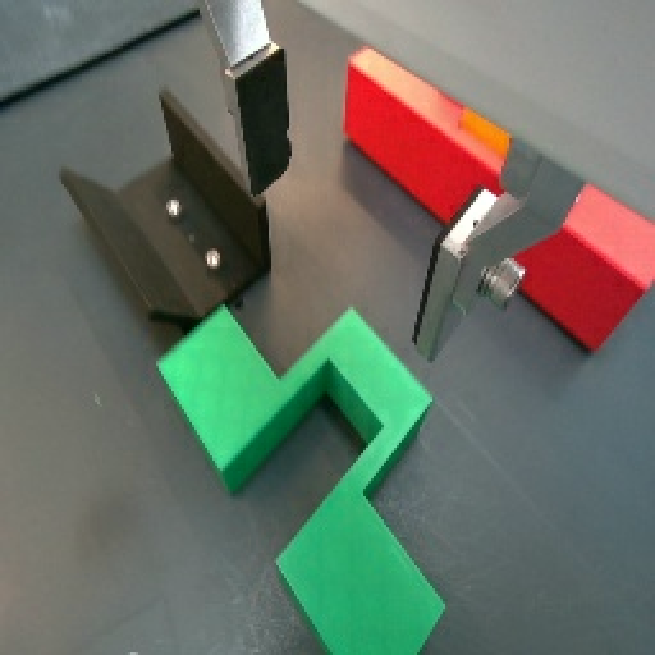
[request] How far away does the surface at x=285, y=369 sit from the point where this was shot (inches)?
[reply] 9.8
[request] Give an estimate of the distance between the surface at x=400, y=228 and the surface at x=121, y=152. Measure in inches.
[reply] 9.3
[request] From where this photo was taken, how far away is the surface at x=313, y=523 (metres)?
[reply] 0.182
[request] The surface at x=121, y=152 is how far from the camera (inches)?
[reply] 13.1
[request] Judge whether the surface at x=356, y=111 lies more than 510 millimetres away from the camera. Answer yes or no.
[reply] no
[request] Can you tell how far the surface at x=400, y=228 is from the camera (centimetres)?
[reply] 30.5
